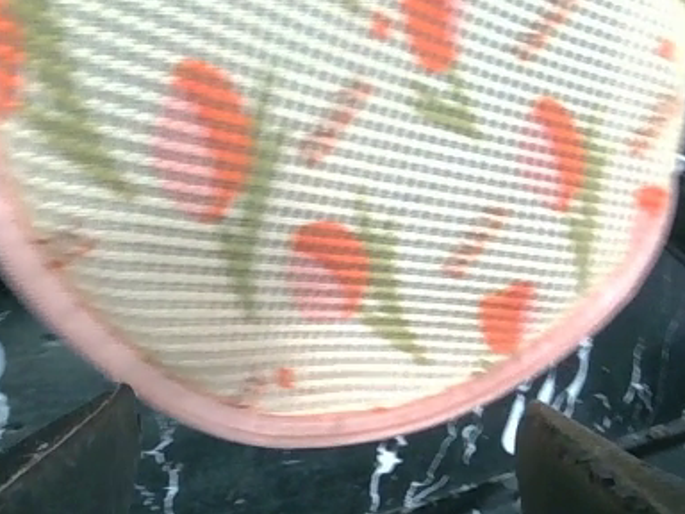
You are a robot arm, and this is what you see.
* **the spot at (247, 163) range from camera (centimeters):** 14.5
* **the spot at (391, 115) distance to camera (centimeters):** 16.7
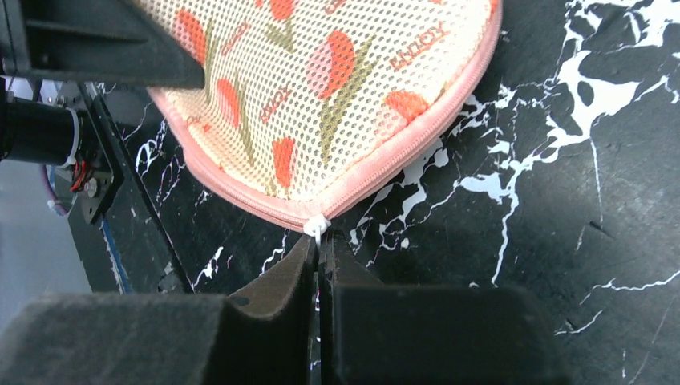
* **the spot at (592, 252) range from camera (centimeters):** 12.6
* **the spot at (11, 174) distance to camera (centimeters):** 51.9
